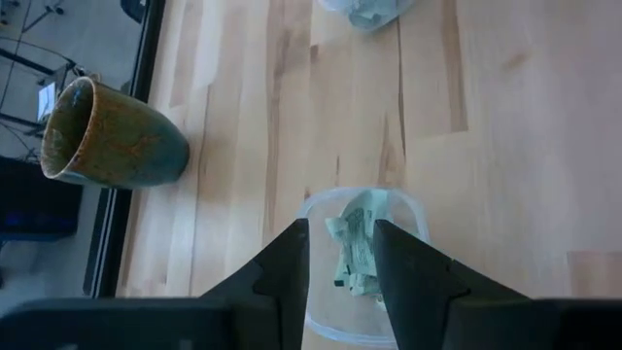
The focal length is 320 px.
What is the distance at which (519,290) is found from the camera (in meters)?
0.18

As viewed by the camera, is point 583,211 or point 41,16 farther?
point 41,16

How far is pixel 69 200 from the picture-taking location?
2.03m

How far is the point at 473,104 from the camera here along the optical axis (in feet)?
0.70

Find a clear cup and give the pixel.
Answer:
(321, 203)

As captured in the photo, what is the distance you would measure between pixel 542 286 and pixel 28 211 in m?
2.49

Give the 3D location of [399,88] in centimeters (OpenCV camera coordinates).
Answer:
(6.7, -7.0, 24.6)

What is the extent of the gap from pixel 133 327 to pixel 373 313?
206 mm

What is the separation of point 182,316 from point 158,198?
1.244 feet

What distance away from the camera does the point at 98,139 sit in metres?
0.27

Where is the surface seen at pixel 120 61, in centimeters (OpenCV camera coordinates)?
(-143.2, -86.5, 231.3)

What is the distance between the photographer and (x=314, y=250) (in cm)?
25.2

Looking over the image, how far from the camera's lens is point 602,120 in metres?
0.18

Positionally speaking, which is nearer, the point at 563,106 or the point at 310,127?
the point at 563,106

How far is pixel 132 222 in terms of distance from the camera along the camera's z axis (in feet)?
1.28

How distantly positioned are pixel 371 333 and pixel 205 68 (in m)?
0.34

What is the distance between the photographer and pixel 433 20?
0.24 m

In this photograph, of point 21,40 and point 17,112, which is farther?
point 21,40
